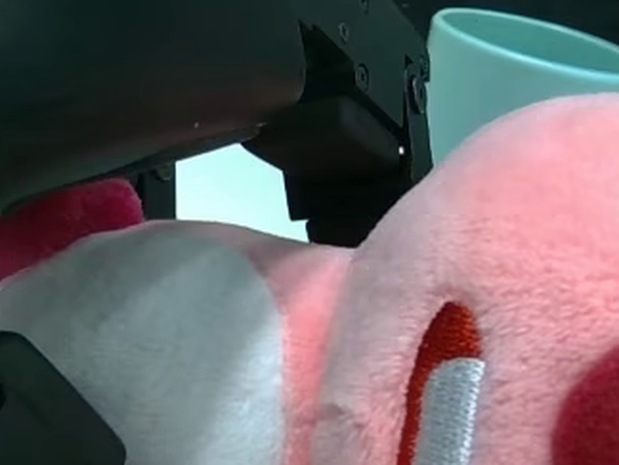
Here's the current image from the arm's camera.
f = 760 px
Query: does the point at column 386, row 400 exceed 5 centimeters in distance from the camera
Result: Yep.
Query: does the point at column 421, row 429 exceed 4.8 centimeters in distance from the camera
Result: Yep.
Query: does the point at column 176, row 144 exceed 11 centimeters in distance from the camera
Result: Nope.
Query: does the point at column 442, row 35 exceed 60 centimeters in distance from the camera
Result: Nope.
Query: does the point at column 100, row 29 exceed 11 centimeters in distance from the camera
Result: Nope.
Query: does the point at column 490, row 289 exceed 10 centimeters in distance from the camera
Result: Nope.
